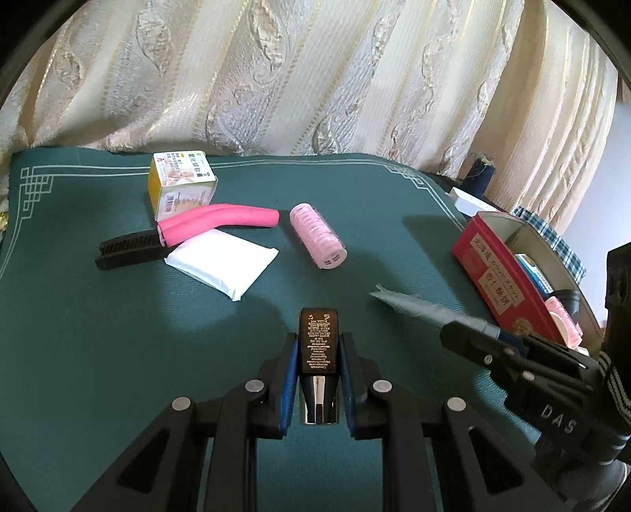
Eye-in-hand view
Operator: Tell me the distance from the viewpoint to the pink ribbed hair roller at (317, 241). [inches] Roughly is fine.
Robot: 8 inches
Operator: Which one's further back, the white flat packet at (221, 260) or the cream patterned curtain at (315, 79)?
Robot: The cream patterned curtain
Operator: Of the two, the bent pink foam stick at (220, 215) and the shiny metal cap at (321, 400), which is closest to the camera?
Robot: The shiny metal cap
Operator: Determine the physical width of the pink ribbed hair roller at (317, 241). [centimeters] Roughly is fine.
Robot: 3 centimeters
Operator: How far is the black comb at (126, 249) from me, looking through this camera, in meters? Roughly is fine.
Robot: 0.16 meters
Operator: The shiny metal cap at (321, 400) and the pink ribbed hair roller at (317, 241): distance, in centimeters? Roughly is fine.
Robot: 14 centimeters
